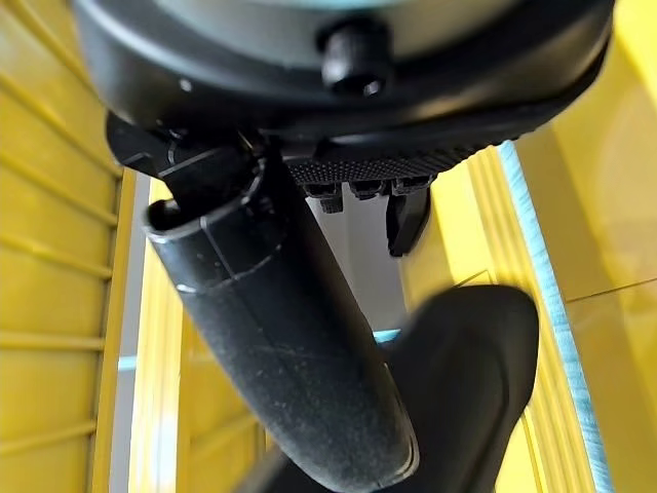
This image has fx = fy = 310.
**distance from camera to point column 323, row 308 (meters)? Roughly is fine.**
0.07 m

**Point column 435, row 158 is how far from point column 590, row 109 (meters)? Roughly is fine.**
0.79 m

**What's the z-distance of point column 242, row 380 from the camera (meters)? Roughly is fine.**
0.07 m

**How far away does point column 307, row 236 sit from the point where this was shot (meters)? Roughly is fine.**
0.07 m

**How far is point column 590, row 109 beyond point column 369, row 406 as seen from the camera (meters)? Roughly is fine.**
0.54 m

